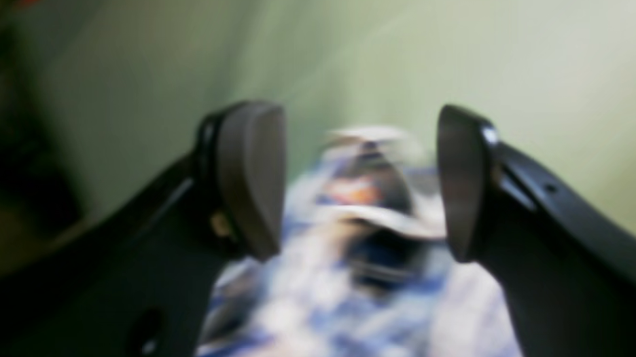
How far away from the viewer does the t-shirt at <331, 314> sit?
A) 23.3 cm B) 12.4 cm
A
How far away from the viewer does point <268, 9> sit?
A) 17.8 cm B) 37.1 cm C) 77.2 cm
B
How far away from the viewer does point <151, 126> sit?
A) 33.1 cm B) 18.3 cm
A
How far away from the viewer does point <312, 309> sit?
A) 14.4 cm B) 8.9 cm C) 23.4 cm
C
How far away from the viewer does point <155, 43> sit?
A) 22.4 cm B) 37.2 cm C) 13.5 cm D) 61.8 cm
B
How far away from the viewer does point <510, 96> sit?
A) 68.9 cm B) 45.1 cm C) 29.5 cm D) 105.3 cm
C
